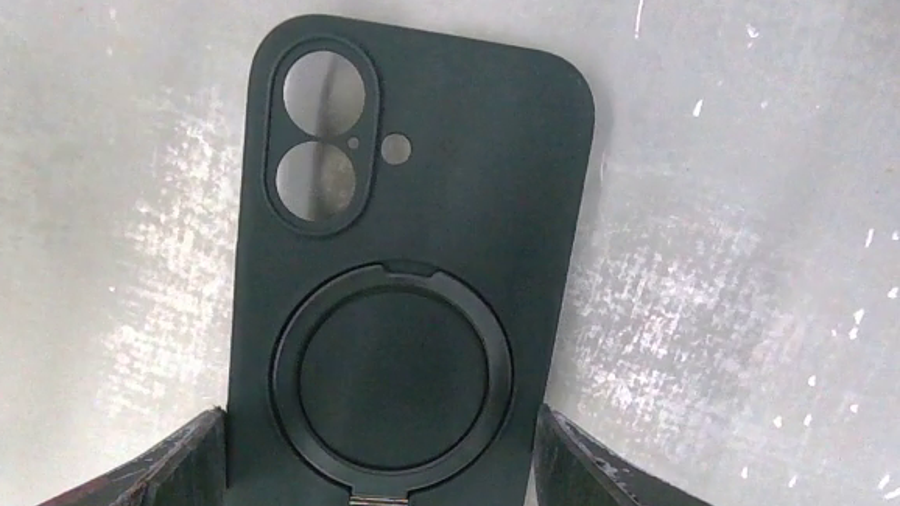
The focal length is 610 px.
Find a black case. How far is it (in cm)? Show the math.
Location: (418, 165)
Edge pixels: (232, 322), (551, 349)
Size in the image = sqrt((551 - 232)^2 + (349 - 322)^2) = 320 px
Physical size: about 7.8 cm
Distance from the camera = focal length * physical size / size in the image = 610 * 7.8 / 320 = 14.9 cm
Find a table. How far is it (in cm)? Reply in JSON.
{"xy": [729, 196], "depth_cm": 14.3}
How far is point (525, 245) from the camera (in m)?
0.14
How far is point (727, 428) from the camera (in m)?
0.15
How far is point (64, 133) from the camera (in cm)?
15.8
